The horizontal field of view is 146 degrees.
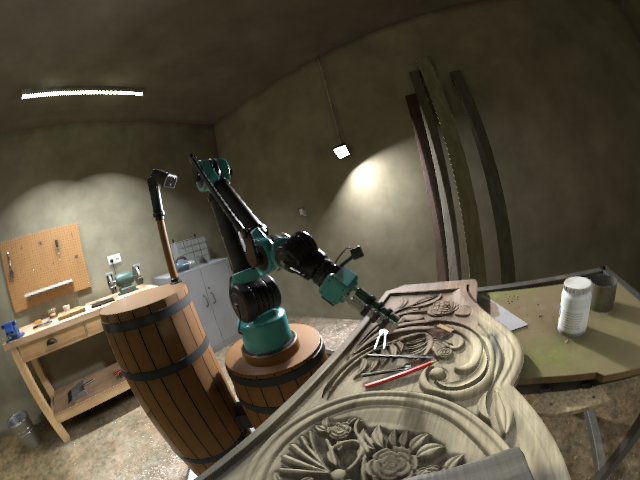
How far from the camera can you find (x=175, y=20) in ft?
3.38

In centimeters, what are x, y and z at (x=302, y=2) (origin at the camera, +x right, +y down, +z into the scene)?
(-12.5, -170.1, 122.4)

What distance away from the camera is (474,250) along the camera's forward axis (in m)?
1.37

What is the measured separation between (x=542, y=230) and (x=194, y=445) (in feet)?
7.97

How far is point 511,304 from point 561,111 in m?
1.77

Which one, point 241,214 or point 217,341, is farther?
point 217,341

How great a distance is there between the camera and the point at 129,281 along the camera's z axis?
5.729ft

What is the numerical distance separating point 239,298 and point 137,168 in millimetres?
2471

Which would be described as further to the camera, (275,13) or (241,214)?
(275,13)

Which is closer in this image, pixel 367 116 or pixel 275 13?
pixel 275 13

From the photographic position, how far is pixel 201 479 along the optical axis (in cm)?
22.7

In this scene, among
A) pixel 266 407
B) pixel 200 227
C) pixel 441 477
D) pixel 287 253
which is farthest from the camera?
pixel 200 227

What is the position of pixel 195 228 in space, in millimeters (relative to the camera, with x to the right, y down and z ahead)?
(-1490, -138, 2753)

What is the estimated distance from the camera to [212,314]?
2330 millimetres

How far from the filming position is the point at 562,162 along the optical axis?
118.5 cm

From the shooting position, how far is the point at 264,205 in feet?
9.27

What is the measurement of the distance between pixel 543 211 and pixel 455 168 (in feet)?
2.76

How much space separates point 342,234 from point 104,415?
279.1 centimetres

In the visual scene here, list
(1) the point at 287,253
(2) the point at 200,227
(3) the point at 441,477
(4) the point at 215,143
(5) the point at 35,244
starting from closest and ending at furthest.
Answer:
(3) the point at 441,477 < (1) the point at 287,253 < (5) the point at 35,244 < (2) the point at 200,227 < (4) the point at 215,143

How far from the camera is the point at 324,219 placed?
2.43 m

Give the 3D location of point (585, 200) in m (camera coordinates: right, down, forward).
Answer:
(2.022, -0.301, 1.122)

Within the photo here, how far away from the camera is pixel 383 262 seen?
219.7 centimetres

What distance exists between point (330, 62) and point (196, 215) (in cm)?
227.0
